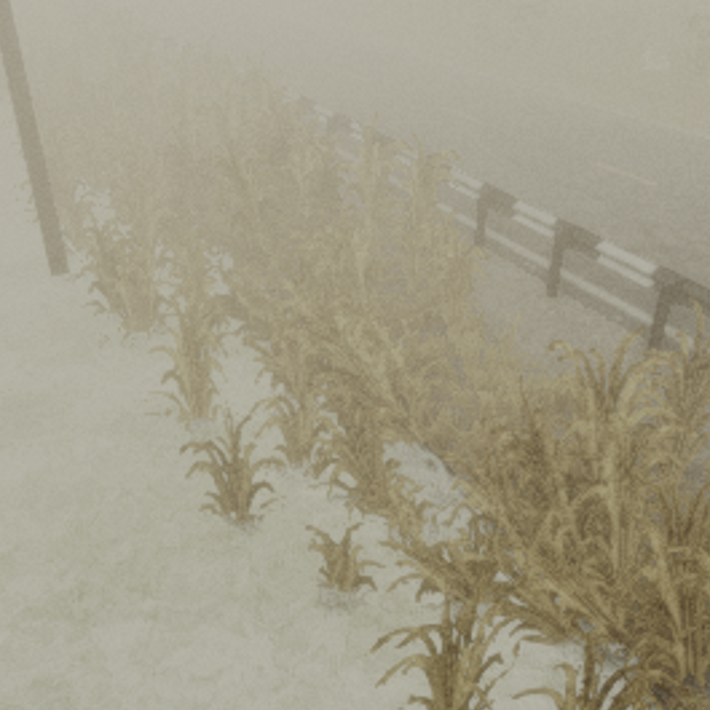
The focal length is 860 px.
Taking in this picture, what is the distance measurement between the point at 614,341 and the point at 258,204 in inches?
211

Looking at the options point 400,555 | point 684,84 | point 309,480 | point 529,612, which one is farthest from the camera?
point 684,84

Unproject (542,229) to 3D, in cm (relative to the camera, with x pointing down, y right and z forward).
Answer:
(-162, 256, 1264)

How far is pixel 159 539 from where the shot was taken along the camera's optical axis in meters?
8.55

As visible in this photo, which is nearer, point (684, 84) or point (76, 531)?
point (76, 531)

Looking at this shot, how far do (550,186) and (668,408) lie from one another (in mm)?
9726

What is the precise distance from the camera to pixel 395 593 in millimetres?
7842

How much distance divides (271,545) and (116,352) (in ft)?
16.6

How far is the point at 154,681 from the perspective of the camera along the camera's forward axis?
6.78 meters

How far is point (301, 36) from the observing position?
3491 cm

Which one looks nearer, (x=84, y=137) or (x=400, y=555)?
(x=400, y=555)

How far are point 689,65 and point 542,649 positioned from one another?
2138cm

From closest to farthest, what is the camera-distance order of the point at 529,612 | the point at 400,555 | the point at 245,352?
the point at 529,612
the point at 400,555
the point at 245,352

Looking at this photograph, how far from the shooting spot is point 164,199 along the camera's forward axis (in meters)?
14.5

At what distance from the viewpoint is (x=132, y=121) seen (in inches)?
731

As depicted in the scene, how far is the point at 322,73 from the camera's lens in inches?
1067

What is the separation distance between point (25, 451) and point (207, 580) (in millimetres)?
3463

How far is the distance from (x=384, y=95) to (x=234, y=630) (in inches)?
745

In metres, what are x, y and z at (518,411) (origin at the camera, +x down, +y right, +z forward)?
(0.64, 1.65, 8.95)

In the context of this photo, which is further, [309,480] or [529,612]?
[309,480]

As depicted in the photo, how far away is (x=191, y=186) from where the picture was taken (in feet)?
52.7

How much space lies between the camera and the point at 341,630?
24.0 feet
